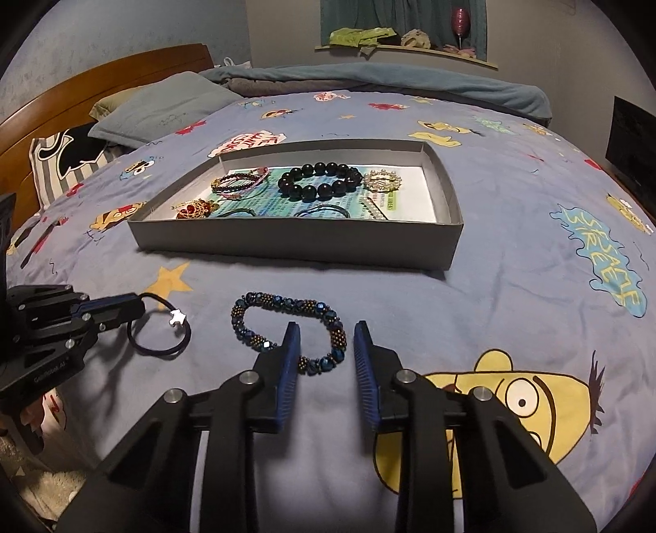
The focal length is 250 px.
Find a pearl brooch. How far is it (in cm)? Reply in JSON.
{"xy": [381, 180], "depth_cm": 25.5}
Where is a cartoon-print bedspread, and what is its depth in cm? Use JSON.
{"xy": [512, 262], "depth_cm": 15.5}
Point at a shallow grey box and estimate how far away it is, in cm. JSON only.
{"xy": [295, 240], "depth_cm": 16.1}
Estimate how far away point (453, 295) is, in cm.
13.8
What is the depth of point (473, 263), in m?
0.158
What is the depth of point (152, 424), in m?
0.050
